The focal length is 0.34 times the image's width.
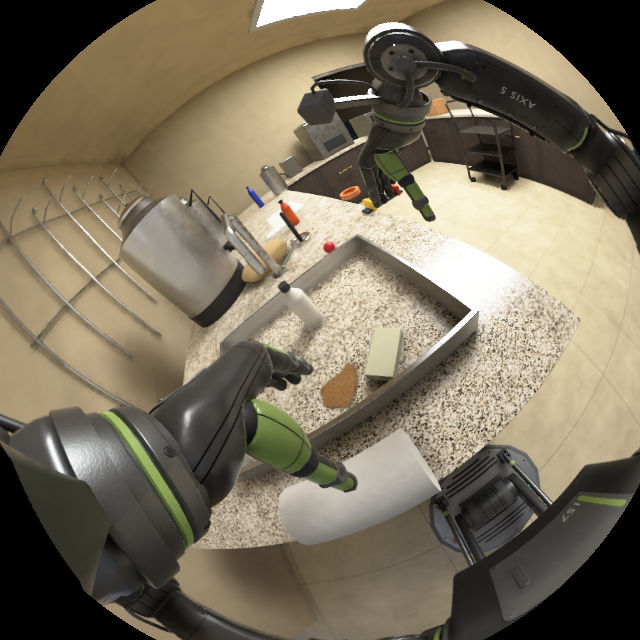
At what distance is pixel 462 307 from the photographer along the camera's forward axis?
1.165 feet

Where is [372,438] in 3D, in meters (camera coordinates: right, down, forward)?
(0.098, 0.220, 0.353)

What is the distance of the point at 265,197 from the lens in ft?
8.908

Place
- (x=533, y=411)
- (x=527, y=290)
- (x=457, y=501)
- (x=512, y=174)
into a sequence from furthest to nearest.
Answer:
(x=512, y=174) > (x=533, y=411) > (x=457, y=501) > (x=527, y=290)

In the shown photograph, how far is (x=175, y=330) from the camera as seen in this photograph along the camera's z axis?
160.2 cm

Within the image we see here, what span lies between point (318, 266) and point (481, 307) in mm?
494

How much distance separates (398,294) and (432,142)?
158.45 inches

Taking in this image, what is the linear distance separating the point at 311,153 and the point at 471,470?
3883 mm

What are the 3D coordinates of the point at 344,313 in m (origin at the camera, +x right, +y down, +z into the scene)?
(0.066, -0.017, 0.580)

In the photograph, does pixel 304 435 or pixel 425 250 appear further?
pixel 425 250

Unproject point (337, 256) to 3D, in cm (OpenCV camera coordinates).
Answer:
(5.8, -20.9, 69.2)

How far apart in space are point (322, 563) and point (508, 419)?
142.9 cm

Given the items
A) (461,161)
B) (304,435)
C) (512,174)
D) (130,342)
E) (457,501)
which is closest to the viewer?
(304,435)

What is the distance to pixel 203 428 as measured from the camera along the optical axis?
6.2cm

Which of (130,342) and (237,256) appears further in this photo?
(237,256)

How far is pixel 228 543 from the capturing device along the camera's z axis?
0.305 m

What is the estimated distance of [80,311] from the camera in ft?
2.416

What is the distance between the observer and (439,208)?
2028mm

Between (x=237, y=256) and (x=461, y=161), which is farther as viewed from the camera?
(x=461, y=161)

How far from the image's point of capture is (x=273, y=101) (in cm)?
216.8

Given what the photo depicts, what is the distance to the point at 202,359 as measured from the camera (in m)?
0.865

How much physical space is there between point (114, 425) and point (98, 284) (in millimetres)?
1760

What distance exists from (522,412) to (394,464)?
1169mm
